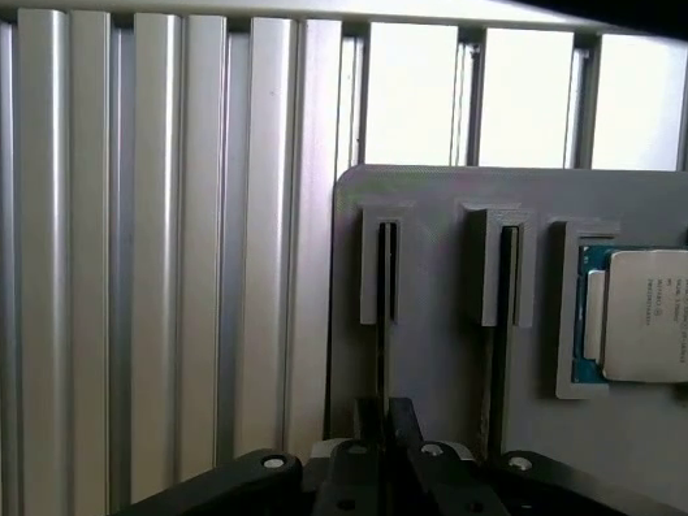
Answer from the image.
Operator: Taking depth into account, what's the distance between the processor at (666,316) and the surface at (224,14)? In inches, please.
Robot: 7.0 inches
Operator: Does the gap between the lens and the surface at (346,454) exceed 6 inches? Return a boolean.
Robot: false
Operator: I need to know if the processor at (666,316) is closer than 3 inches to the camera. Return a boolean.
Robot: false
Operator: what depth is the surface at (299,156) at
In inches, please.
Robot: 7.1 inches
Operator: How far does the surface at (134,100) lie from the point of view of this shot? In inches, please.
Robot: 7.1 inches
Operator: What depth does the camera see the surface at (165,16) at? In inches, please.
Robot: 7.0 inches
